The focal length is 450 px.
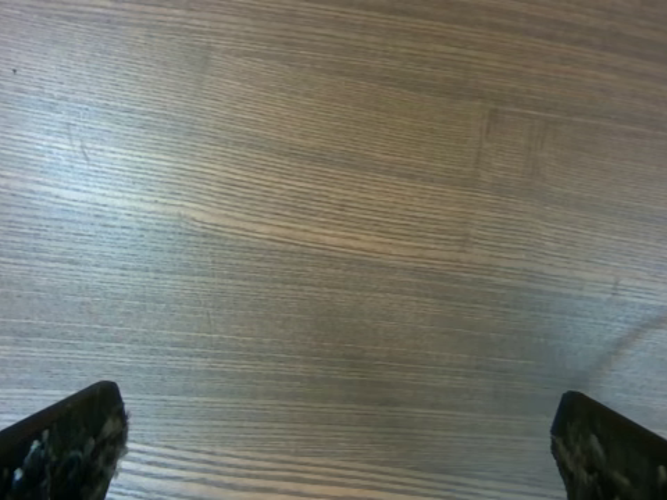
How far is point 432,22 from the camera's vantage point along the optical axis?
0.862ft

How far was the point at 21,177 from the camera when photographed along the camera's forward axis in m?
0.240

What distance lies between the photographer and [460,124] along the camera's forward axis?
0.265 m

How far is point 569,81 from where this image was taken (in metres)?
0.272

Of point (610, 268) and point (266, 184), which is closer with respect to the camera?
point (266, 184)

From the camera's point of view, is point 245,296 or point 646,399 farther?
point 646,399

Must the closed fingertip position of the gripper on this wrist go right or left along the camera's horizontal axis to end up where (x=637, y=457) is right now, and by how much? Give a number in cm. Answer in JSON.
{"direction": "right", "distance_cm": 4.6}

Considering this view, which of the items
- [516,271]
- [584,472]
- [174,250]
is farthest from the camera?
[516,271]

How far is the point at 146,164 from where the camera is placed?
24.7 centimetres

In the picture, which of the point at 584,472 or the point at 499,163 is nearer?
the point at 584,472

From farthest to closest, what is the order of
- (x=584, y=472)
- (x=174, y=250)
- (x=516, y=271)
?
(x=516, y=271) → (x=174, y=250) → (x=584, y=472)

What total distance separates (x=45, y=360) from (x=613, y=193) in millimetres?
344

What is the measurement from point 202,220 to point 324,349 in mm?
100

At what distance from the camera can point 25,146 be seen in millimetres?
240

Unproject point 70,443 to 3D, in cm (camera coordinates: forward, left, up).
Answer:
(7.8, 4.5, -3.3)

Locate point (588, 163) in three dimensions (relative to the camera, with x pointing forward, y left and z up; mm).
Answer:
(274, -158, 54)

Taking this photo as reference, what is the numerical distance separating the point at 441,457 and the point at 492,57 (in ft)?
0.793

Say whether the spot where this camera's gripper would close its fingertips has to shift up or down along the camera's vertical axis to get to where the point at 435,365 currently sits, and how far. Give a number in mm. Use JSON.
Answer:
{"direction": "down", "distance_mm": 35}

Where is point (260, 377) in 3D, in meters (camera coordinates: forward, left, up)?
(0.255, 0.041, -0.072)

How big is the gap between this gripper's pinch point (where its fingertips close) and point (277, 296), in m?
0.164

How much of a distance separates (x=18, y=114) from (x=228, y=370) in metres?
0.176

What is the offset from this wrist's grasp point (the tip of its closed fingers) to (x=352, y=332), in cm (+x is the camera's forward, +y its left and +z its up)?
(16.5, -0.9, -1.4)

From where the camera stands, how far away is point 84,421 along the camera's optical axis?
8.2 centimetres

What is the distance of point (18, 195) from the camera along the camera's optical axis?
24.0 cm

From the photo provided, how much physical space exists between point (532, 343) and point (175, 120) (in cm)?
24.6

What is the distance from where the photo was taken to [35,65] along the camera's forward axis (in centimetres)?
24.0

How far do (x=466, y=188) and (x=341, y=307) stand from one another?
4.02 inches
